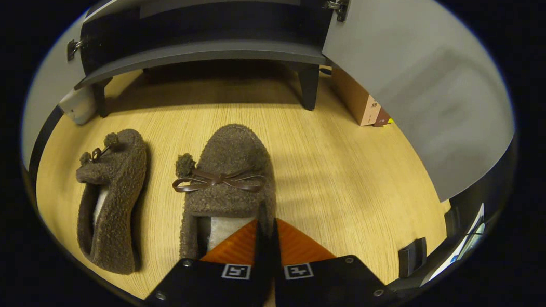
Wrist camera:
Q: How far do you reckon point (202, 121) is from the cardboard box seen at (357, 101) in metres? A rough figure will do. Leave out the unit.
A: 0.31
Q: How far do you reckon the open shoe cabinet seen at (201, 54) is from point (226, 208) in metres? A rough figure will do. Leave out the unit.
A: 0.23
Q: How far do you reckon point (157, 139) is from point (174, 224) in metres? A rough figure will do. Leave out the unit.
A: 0.16
